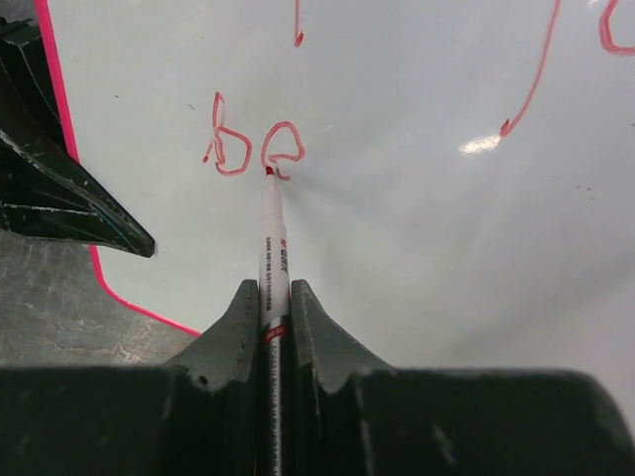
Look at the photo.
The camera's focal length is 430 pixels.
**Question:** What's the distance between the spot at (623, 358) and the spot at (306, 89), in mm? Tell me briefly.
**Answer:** The spot at (623, 358) and the spot at (306, 89) are 178 millimetres apart.

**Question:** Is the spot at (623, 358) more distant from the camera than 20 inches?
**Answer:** no

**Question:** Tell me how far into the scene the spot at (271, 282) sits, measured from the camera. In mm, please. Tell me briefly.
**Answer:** Relative to the camera, the spot at (271, 282) sits at a depth of 132 millimetres.

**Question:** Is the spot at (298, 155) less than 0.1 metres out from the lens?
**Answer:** no

